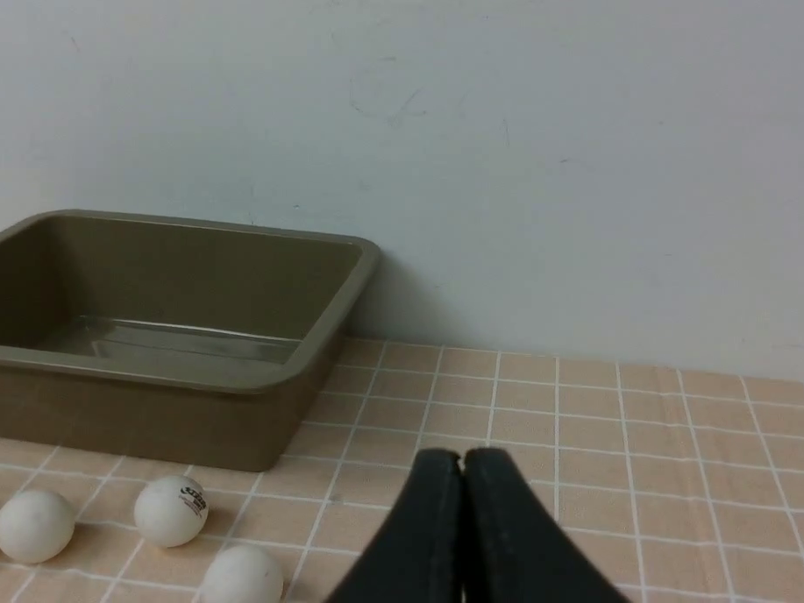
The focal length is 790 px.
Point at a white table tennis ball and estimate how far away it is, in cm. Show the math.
Pixel: (35, 525)
Opposite edges: (9, 500), (60, 551)
Size in pixels = √((60 − 9)² + (551 − 500)²) = 72 px
Real size ≈ 4.0 cm
Distance = focal length × real size / size in pixels = 790 × 4.0 / 72 = 43.9 cm
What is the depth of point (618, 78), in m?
0.550
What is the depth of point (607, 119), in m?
0.565
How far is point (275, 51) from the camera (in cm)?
58.5
